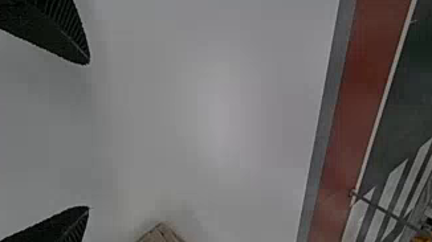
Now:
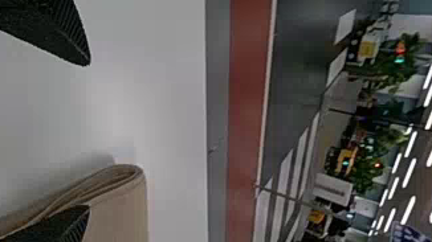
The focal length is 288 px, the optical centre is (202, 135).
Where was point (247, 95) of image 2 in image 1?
[361, 92]
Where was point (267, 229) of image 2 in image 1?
[357, 241]
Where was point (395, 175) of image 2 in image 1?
out of view
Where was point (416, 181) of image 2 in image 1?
out of view
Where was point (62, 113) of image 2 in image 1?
[143, 127]
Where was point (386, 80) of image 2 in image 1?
out of view
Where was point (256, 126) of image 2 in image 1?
[366, 127]
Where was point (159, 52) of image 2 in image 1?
[271, 54]
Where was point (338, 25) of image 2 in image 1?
out of view
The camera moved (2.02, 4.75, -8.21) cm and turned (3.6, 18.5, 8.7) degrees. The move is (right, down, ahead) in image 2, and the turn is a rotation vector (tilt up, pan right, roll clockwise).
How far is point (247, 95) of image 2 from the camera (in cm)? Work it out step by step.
Same point in image 1: (361, 92)
Lens distortion: small
Without the rotation = (361, 92) rotated by (-3.6, -18.5, -8.7) degrees = (249, 100)
Disparity in y = 100 - 95 = 5 px, too small to triangulate
Estimated depth: about 276.6 cm
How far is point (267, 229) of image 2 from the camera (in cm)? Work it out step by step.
Same point in image 1: (357, 241)
Lens distortion: small
Without the rotation = (357, 241) rotated by (-3.6, -18.5, -8.7) degrees = (268, 233)
Disparity in y = 233 - 229 = 4 px, too small to triangulate
Estimated depth: about 477.3 cm
